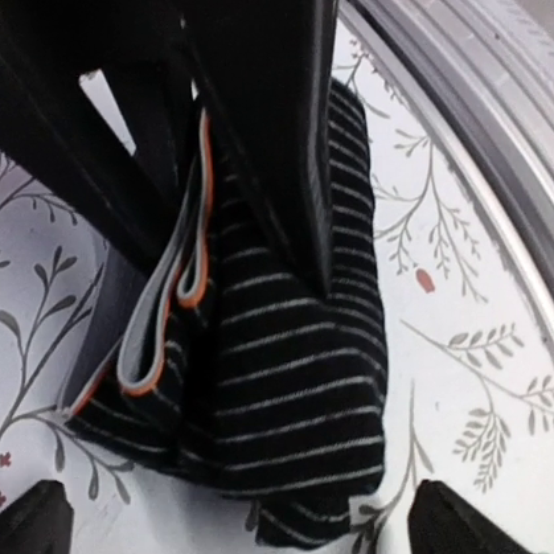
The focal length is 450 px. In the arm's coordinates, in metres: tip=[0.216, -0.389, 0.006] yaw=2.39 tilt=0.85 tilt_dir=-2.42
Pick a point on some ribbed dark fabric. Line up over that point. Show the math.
Ribbed dark fabric: at (263, 407)
Spot straight below the gripper: (239, 510)
Offset right in the picture ~ 0.001 m
Offset up in the picture ~ 0.020 m
Picture right, in the arm's axes = (cos(yaw), sin(yaw)) = (cos(2.39), sin(2.39)) = (-0.731, 0.683)
Picture up, in the arm's axes = (-sin(yaw), cos(yaw)) = (-0.683, -0.731)
Move = offset right * picture right + offset up * picture up = 0.001 * (-0.731, 0.683) + 0.020 * (-0.683, -0.731) = (-0.014, -0.014) m
Goal = tip + move = (0.216, -0.389) + (-0.014, -0.014) = (0.202, -0.403) m
Distance to move = sqrt((-0.014)**2 + (-0.014)**2) = 0.01980 m
Lined up to begin with (within 0.02 m)? 0.01980 < 0.02, so yes
